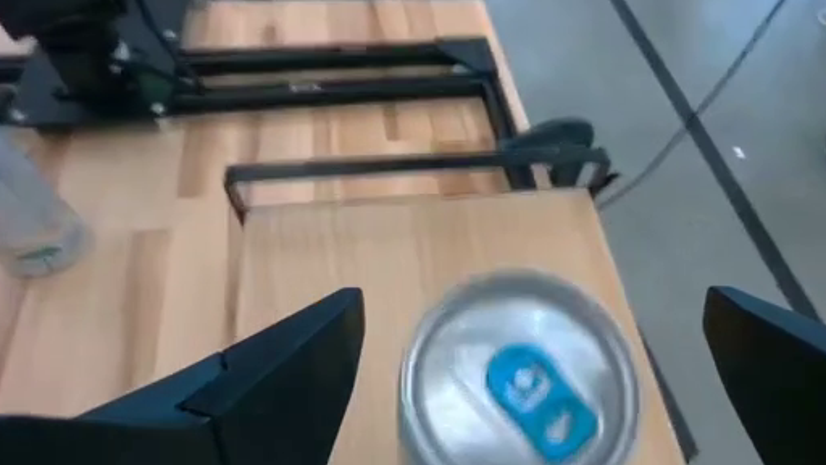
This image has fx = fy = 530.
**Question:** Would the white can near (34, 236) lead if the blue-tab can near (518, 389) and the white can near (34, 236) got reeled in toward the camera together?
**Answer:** No.

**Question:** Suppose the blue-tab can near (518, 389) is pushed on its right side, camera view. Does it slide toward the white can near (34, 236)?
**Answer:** Yes.

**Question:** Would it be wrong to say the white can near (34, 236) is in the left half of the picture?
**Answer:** No.

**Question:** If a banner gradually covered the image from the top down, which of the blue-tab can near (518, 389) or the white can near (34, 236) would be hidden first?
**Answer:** The white can.

